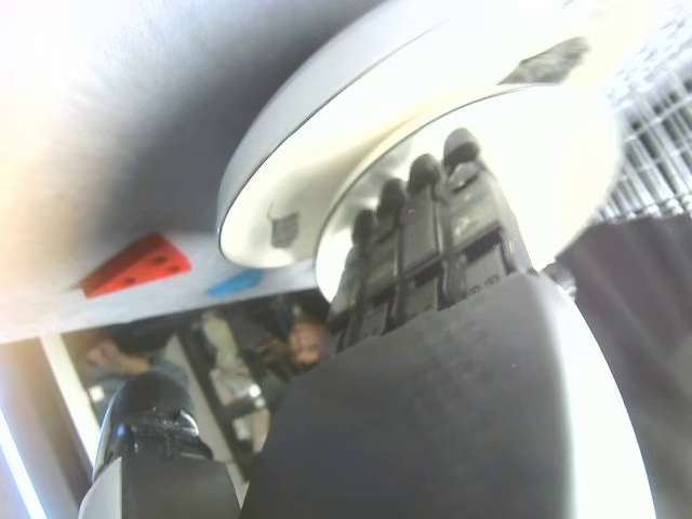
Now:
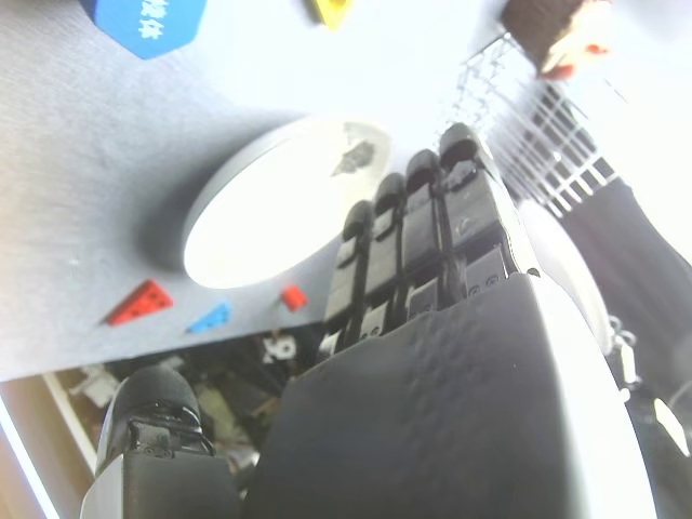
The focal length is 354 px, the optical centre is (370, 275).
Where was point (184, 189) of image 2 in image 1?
[244, 71]
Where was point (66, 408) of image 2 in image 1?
[52, 345]
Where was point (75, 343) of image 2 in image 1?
[32, 313]
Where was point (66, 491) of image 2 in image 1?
[42, 448]
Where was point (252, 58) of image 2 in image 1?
out of view
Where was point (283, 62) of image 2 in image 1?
out of view
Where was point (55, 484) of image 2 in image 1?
[29, 440]
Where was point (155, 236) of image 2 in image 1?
[171, 163]
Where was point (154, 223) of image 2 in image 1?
[171, 137]
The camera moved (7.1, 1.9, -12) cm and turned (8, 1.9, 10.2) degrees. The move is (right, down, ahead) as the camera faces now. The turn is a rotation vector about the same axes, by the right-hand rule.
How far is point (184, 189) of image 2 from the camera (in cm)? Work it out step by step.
In image 1: (244, 71)
Lens distortion: small
Without the rotation = (244, 71) rotated by (-8, -1.9, -10.2) degrees = (211, 154)
Disparity in y = 154 − 189 = -35 px
Pixels from centre = 154 − 275 = -121 px
Depth = (focal length × move down − pixels from centre × move ahead) ÷ disparity = (354 × 1.9 − (-121) × (-12)) ÷ (-35) = (672.6 − 1452) ÷ (-35) = -779.4 ÷ (-35) = 22.3 cm
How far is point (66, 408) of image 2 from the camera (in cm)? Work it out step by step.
In image 1: (52, 345)
Lens distortion: small
Without the rotation = (52, 345) rotated by (-8, -1.9, -10.2) degrees = (37, 463)
Disparity in y = 463 − 408 = 55 px
Pixels from centre = 463 − 275 = 188 px
Depth = (focal length × move down − pixels from centre × move ahead) ÷ disparity = (354 × 1.9 − 188 × (-12)) ÷ 55 = (672.6 − (-2256)) ÷ 55 = 2928.6 ÷ 55 = 53.2 cm
